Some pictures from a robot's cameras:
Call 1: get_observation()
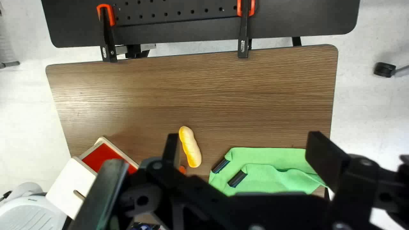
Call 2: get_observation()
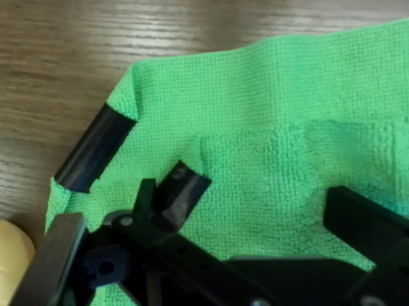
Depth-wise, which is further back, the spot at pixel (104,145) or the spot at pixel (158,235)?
spot at pixel (104,145)
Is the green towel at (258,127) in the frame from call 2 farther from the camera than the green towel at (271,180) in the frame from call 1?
No
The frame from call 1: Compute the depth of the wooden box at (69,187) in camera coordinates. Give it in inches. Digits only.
20.0
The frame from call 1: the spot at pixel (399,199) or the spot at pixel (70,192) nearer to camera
spot at pixel (399,199)
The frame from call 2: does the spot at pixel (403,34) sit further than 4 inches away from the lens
Yes
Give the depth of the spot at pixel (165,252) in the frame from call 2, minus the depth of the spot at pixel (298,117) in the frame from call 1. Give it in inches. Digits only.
-14.9
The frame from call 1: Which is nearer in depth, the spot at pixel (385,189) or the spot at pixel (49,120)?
spot at pixel (385,189)
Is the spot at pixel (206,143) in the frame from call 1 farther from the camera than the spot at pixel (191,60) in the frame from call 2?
Yes
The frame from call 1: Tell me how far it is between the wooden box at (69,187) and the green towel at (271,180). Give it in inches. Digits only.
17.3
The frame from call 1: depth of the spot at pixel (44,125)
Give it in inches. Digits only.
65.5
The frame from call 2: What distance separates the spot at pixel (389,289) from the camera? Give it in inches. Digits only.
2.9
